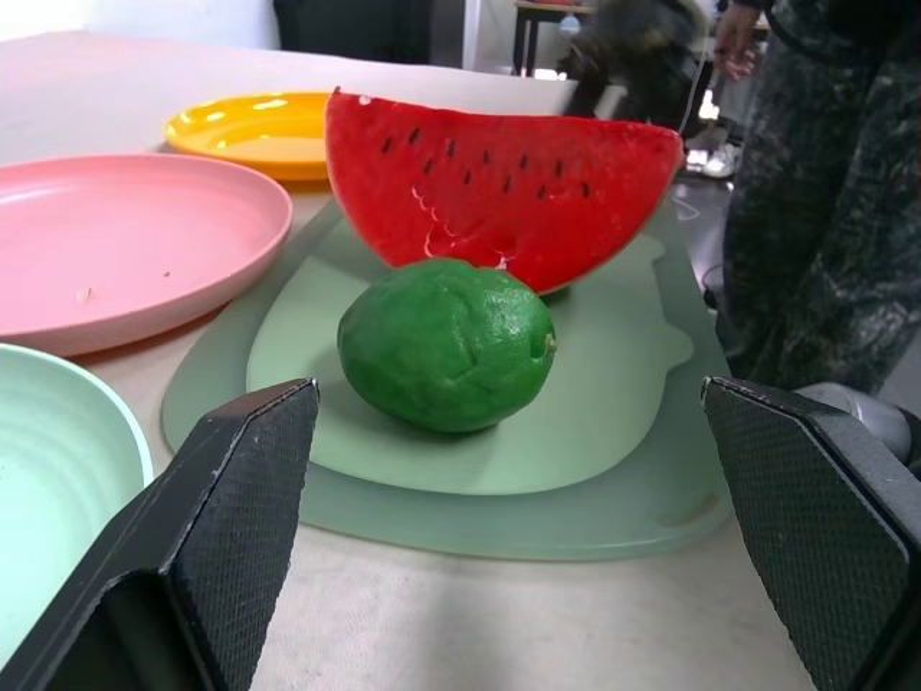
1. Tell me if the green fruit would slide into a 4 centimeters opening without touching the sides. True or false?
false
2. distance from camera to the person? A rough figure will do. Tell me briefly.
Somewhere near 86 centimeters.
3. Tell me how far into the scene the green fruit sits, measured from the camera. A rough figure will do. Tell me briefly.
It's roughly 16 centimeters from the lens.
